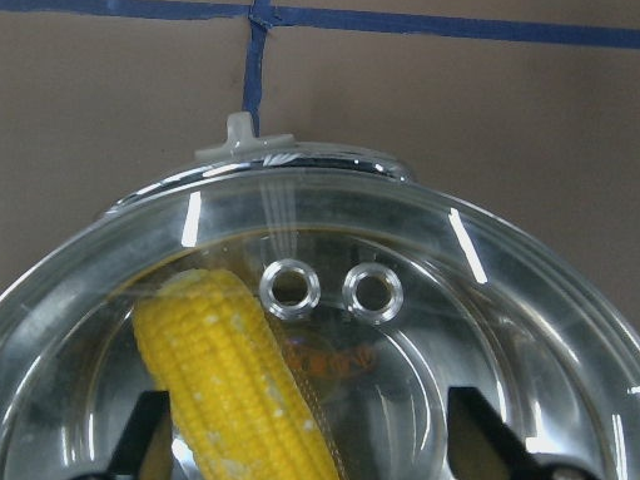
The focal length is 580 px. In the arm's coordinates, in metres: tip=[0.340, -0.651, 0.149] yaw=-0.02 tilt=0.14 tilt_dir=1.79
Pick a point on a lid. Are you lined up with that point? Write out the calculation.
Lid: at (401, 296)
Where the gripper would land: (296, 315)
Offset right in the image ≈ 0.045 m
Offset up in the image ≈ 0.018 m
Image right, in the arm's axes = (cos(yaw), sin(yaw)) = (cos(-0.02), sin(-0.02)) = (1.000, -0.020)
Image up, in the arm's axes = (-sin(yaw), cos(yaw)) = (0.020, 1.000)
Move = offset right × image right + offset up × image up = 0.045 × (1.000, -0.020) + 0.018 × (0.020, 1.000) = (0.045, 0.017) m
New position = tip + move = (0.340, -0.651) + (0.045, 0.017) = (0.385, -0.634) m
Length of the move = √(0.045² + 0.017²) = 0.048 m
Lined up (within 0.02 m)? 0.048 ≥ 0.02, so no
